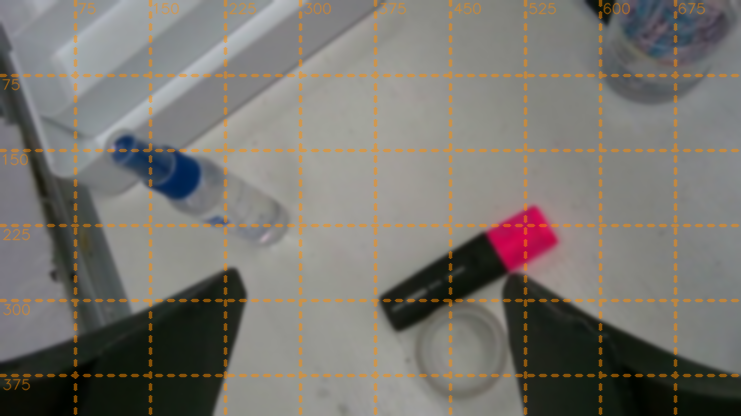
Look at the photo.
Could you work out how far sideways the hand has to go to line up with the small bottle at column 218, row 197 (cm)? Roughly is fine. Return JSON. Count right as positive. {"right_cm": -8}
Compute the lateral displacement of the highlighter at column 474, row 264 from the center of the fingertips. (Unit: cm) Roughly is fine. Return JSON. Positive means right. {"right_cm": 5}
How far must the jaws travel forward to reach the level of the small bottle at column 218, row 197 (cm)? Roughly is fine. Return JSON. {"result_cm": 9}
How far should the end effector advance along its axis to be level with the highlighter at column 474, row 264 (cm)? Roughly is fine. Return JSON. {"result_cm": 8}
